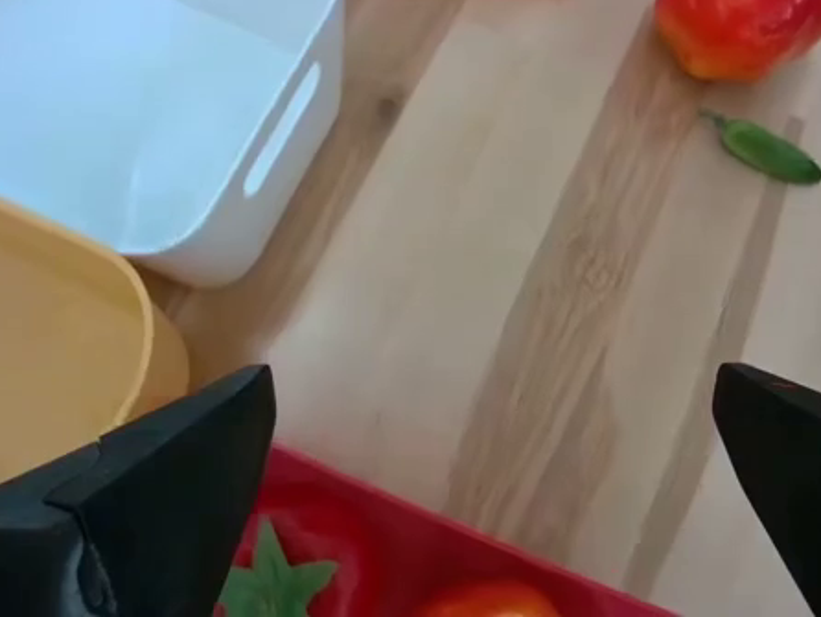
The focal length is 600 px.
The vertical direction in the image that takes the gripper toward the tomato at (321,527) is down.
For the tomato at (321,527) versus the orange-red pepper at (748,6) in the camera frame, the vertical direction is down.
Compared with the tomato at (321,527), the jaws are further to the right in the image.
